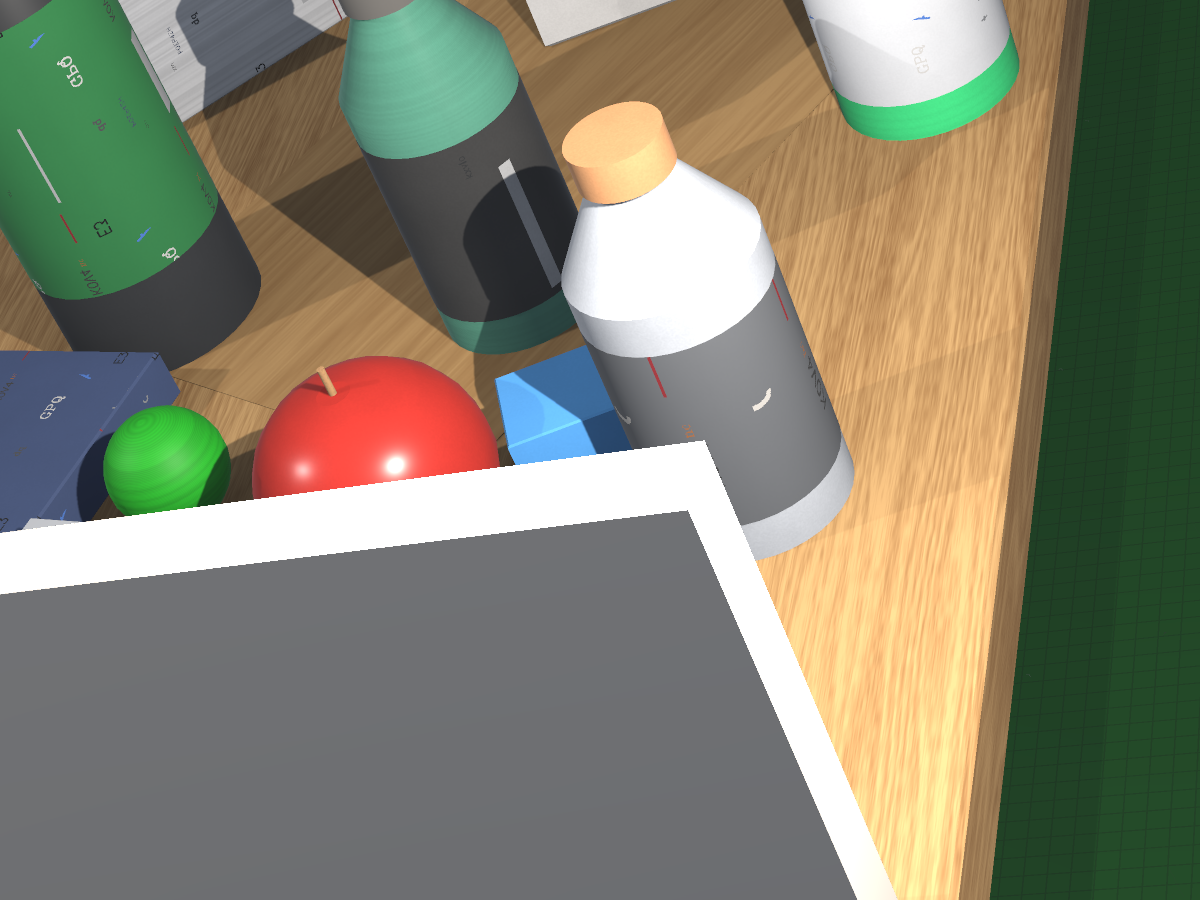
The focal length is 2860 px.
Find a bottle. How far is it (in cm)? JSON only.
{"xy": [699, 327], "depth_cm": 81.2}
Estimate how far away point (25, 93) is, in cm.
97.7
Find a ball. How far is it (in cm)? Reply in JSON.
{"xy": [166, 462], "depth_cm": 94.9}
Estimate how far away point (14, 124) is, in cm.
98.3
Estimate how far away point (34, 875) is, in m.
0.680
